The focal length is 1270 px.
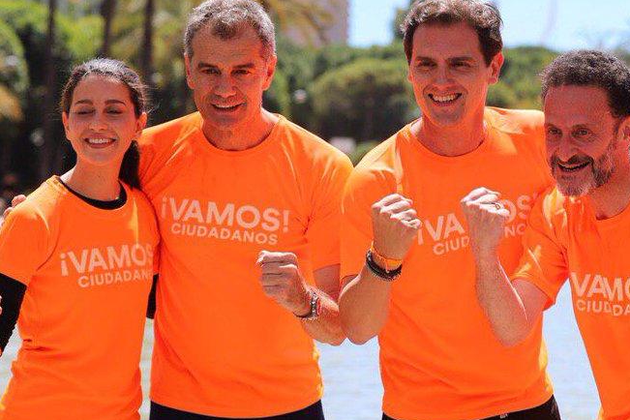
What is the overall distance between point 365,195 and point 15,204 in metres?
1.18

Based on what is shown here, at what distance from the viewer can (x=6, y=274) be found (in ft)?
13.4

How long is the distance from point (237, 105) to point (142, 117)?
0.35 meters

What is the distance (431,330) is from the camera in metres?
4.09

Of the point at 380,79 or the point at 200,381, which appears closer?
the point at 200,381

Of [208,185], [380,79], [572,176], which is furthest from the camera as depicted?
[380,79]

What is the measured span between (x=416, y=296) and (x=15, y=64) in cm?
4193

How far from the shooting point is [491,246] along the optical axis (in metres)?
3.62

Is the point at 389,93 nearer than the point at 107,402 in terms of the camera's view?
No

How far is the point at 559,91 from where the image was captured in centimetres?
372

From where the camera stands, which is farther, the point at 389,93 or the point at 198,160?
the point at 389,93

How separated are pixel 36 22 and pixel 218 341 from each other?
44.5 metres

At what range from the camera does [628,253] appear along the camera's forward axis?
3.69 meters

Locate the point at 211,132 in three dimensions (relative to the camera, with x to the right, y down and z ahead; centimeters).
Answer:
(-36, -27, 443)

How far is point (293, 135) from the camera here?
4.46m

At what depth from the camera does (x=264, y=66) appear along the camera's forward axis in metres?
4.38

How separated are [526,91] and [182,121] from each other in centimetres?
5193

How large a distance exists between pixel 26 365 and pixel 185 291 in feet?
1.82

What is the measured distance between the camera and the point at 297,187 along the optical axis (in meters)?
4.34

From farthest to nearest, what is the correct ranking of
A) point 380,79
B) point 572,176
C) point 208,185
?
point 380,79 → point 208,185 → point 572,176

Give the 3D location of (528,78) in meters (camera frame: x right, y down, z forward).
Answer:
(10.25, -6.28, 60.37)

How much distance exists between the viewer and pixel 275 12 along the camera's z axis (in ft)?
149

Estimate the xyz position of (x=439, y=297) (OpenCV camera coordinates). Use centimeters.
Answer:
(40, 28, 408)
